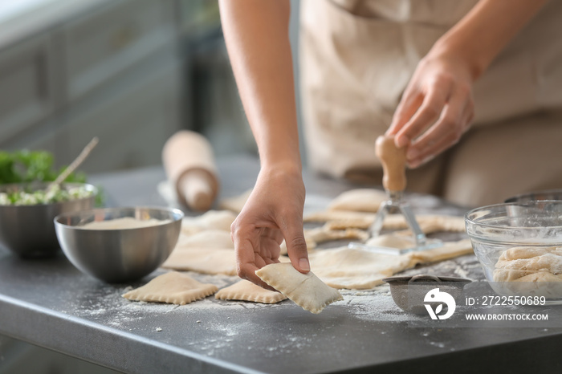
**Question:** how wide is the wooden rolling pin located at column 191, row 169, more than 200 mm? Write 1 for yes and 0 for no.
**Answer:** 0

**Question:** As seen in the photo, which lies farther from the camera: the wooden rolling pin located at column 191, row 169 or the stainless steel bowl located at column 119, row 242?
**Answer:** The wooden rolling pin

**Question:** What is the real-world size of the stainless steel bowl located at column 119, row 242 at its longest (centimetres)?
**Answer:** Around 12.1 cm

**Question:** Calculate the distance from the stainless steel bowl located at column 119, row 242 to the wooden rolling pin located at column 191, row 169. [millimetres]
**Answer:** Around 492 mm

